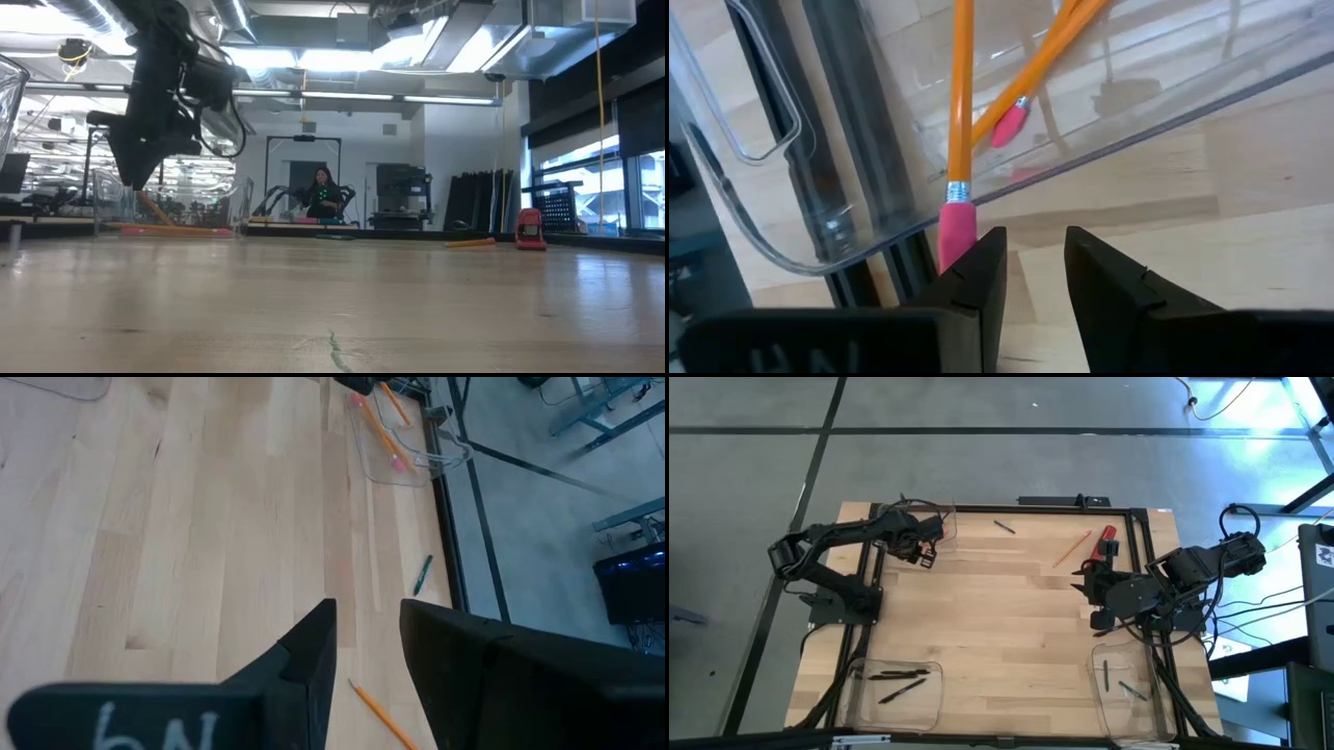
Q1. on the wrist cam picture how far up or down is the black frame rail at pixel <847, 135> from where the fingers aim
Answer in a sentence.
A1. I'd say 1.8 cm up.

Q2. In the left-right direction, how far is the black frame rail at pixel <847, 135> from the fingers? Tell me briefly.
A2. 10.3 cm to the left.

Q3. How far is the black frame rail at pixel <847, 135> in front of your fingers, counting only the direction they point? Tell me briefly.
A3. Around 10.0 cm forward.

